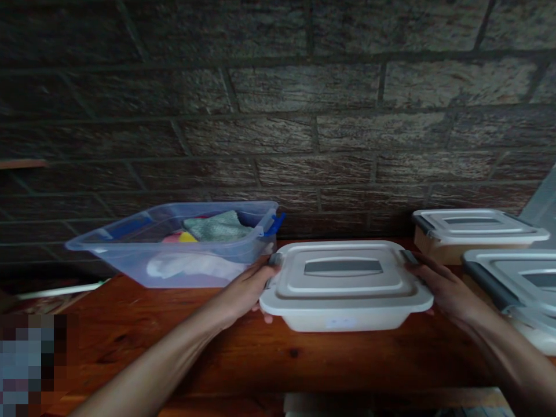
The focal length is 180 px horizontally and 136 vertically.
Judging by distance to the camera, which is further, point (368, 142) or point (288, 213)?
point (288, 213)

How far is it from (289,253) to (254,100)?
42.4cm

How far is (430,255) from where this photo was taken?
0.37 meters

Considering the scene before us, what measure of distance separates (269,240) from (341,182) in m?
0.29

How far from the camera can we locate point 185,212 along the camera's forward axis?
1.966 feet

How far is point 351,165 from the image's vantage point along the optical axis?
438 millimetres

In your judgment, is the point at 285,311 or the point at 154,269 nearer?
the point at 285,311

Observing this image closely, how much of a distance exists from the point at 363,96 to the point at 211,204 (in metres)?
0.51

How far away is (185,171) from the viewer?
1.853ft

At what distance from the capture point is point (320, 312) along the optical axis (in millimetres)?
239

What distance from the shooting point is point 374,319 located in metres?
0.23

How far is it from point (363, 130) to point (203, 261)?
532 mm

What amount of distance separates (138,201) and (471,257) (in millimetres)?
846

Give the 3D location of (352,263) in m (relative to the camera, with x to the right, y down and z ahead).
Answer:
(0.123, 0.121, 0.281)

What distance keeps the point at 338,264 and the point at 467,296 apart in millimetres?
174

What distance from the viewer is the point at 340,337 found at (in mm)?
282

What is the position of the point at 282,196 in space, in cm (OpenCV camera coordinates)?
(2.0, -4.5, 53.8)

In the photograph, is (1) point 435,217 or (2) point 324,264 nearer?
(2) point 324,264

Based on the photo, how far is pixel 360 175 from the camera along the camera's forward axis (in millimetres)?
446

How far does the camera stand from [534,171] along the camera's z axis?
31.8 centimetres

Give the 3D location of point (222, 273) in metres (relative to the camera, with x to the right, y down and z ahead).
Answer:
(-0.110, 0.186, 0.441)
